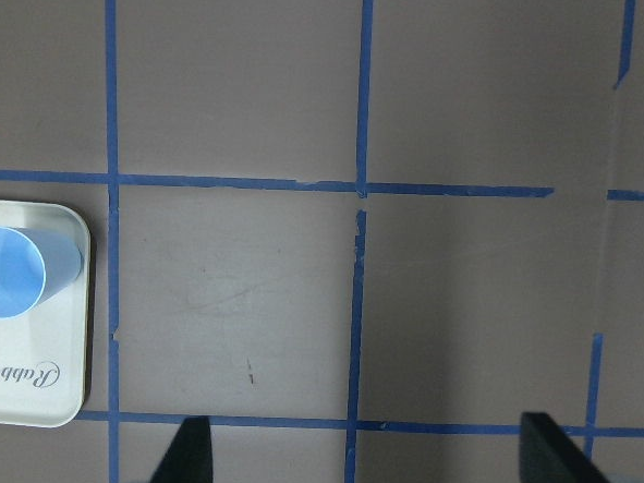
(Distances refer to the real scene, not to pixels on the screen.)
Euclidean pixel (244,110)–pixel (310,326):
9 inches
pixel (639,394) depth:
20 inches
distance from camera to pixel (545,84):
19 inches
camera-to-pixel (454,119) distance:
19 inches
